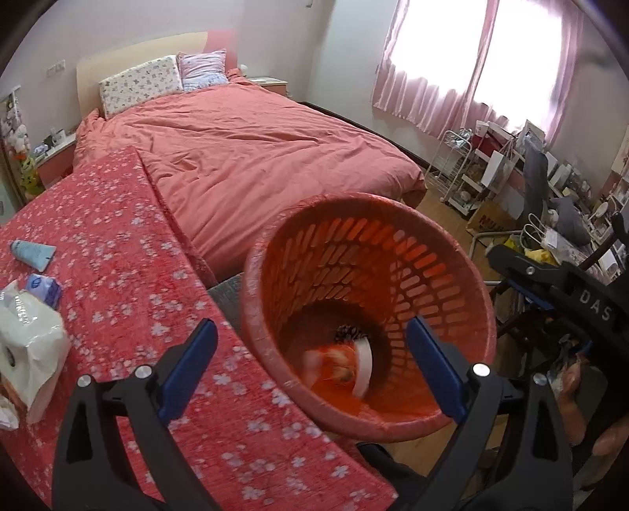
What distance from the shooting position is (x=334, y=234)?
317 mm

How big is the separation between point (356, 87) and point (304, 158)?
2.016 meters

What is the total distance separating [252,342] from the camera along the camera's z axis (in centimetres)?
15.9

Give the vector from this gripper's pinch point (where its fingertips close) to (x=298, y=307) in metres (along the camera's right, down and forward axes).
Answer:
(-0.025, 0.048, 0.268)

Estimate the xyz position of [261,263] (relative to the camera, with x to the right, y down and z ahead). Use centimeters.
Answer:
(-4.3, 0.5, 20.2)

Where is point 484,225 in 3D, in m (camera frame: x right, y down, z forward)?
(1.242, -0.232, 1.422)

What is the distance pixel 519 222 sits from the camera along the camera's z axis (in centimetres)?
120.7

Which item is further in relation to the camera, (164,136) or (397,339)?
(164,136)

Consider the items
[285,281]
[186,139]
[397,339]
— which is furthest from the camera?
[186,139]

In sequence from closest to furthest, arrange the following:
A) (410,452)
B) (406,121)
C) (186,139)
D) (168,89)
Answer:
1. (410,452)
2. (186,139)
3. (168,89)
4. (406,121)

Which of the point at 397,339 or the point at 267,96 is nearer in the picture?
the point at 397,339

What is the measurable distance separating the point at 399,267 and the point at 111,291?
349 millimetres

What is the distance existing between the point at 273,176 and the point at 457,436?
72.6 centimetres

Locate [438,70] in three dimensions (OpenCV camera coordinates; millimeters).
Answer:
(1079, -1611, 1395)

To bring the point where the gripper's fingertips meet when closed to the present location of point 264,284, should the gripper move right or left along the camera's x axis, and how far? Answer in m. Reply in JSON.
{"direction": "left", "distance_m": 0.041}

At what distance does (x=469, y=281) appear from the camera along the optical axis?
24.6cm

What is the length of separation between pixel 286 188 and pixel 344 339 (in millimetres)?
448

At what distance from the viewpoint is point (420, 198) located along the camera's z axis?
112.7cm

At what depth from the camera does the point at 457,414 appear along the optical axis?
0.184 feet

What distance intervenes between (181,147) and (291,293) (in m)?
0.812

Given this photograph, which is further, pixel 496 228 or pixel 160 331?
pixel 496 228

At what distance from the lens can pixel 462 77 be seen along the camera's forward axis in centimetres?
127.9

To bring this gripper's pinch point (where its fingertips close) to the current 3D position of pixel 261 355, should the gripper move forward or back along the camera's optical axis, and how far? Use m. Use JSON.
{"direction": "forward", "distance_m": 0.022}

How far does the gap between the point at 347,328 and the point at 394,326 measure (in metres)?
0.084

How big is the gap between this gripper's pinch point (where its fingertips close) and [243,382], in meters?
0.061

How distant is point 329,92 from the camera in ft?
7.686

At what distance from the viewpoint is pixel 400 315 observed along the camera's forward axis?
0.367 meters
